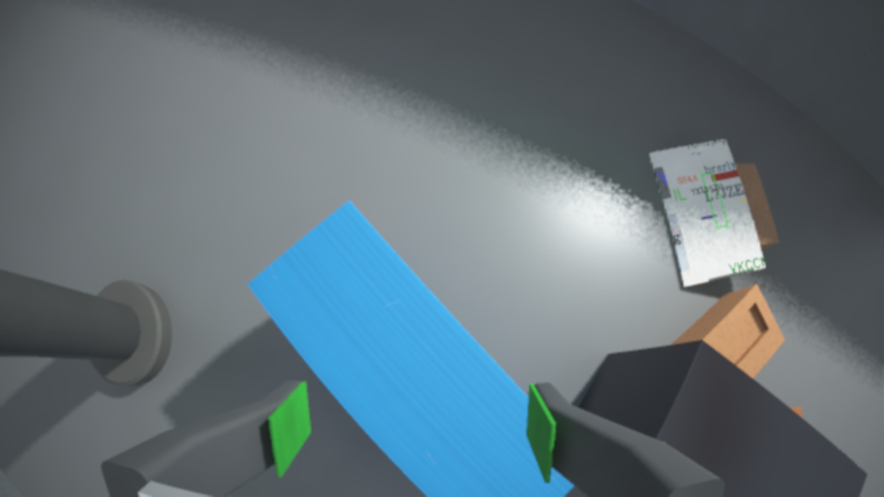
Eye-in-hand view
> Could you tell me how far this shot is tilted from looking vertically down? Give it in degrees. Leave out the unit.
17
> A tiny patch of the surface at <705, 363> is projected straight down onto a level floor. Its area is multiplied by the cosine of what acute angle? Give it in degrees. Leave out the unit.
0
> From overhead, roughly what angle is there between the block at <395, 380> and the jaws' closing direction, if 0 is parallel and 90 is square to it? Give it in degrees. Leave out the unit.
48
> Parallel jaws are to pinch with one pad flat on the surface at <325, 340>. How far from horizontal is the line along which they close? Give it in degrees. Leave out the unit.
90
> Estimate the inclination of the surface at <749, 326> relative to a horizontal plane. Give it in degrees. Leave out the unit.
0
